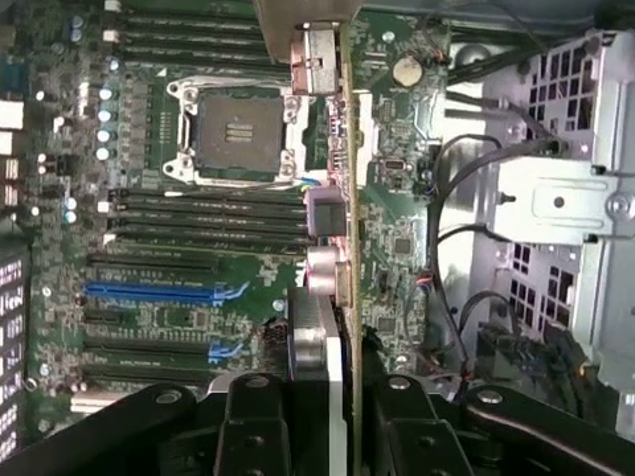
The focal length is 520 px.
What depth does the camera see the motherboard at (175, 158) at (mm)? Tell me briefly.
Seen from the camera, the motherboard at (175, 158) lies at a depth of 363 millimeters.

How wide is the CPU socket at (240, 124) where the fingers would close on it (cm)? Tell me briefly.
The real width of the CPU socket at (240, 124) is roughly 8 centimeters.

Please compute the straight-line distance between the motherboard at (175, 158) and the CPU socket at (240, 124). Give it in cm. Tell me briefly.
Straight-line distance, the motherboard at (175, 158) to the CPU socket at (240, 124): 5 centimeters.

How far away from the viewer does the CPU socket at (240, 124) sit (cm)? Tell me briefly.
In camera coordinates, the CPU socket at (240, 124) has a depth of 36 centimeters.

